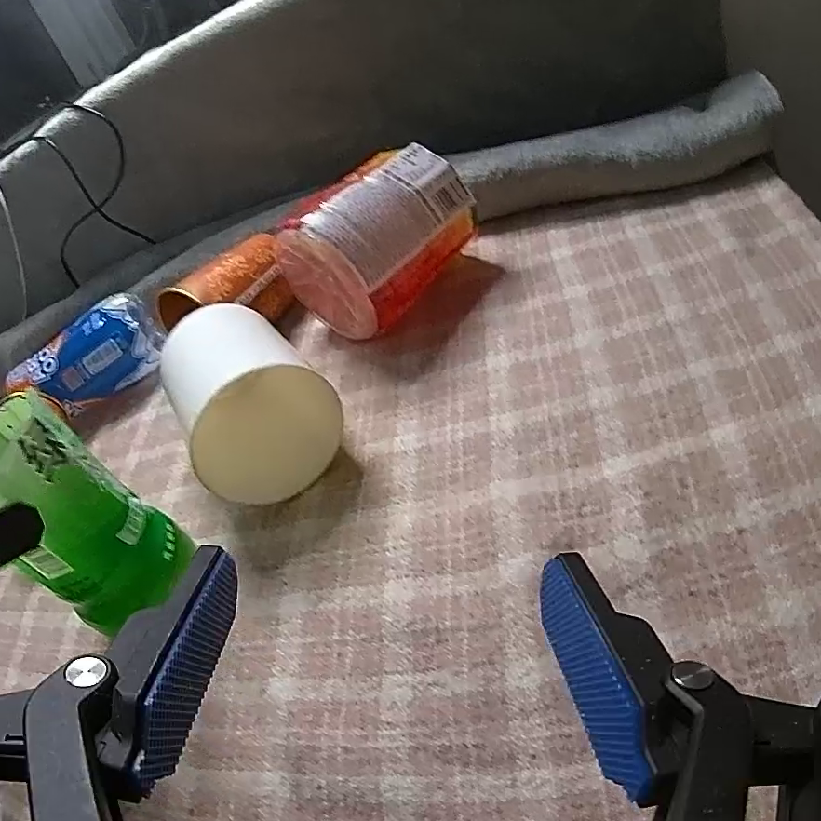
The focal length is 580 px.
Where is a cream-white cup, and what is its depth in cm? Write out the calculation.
Pixel: (263, 423)
Opposite edges: (190, 458), (296, 351)
Span in the image = sqrt((296 - 190)**2 + (458 - 351)**2) = 151 px
Real span ~ 6.6 cm
Distance = focal length * real span / span in the image = 580 * 6.6 / 151 = 25.4 cm
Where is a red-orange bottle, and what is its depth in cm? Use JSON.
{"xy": [361, 255], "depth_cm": 28.0}
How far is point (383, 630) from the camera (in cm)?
21.0
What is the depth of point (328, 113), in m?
0.372
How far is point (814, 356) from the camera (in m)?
0.204
